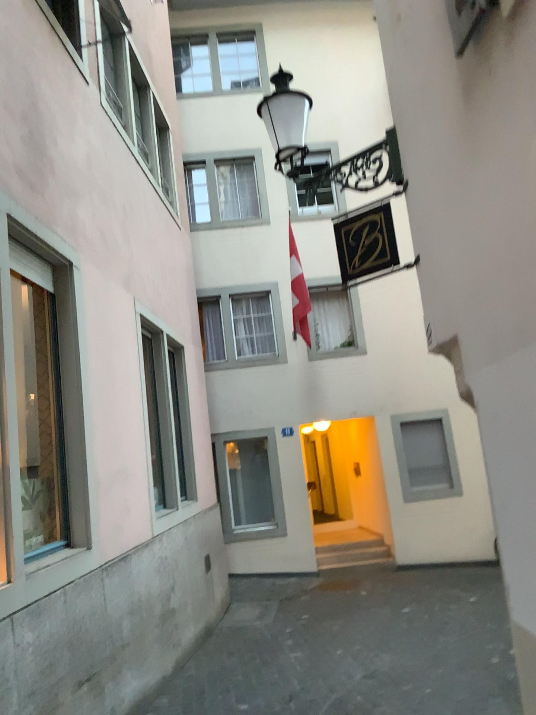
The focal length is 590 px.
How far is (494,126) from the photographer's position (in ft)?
8.52

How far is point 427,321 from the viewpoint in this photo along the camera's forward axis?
3.71m

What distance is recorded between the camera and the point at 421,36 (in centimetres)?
358

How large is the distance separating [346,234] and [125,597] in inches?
129

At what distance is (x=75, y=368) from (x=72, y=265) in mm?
757

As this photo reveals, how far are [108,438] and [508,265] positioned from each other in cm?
327

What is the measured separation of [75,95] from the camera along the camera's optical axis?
16.2 ft

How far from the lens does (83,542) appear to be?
13.6ft

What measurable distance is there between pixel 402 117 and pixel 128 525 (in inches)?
148

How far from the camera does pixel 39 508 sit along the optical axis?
365 centimetres

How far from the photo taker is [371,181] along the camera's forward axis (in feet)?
14.9

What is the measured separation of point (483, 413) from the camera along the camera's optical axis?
10.1ft

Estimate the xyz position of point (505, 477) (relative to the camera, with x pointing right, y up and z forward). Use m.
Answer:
(1.16, -0.62, 2.89)

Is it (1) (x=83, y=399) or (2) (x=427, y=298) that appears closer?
(2) (x=427, y=298)

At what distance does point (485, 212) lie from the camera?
2.79 m

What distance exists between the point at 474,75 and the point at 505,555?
7.59 ft

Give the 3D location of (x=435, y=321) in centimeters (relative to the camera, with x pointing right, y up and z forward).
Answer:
(104, 18, 366)

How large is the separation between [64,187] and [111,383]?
156 cm

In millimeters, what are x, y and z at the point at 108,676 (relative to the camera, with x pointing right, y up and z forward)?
(-1080, -2229, 4059)

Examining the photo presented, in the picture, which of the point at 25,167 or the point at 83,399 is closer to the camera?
the point at 25,167
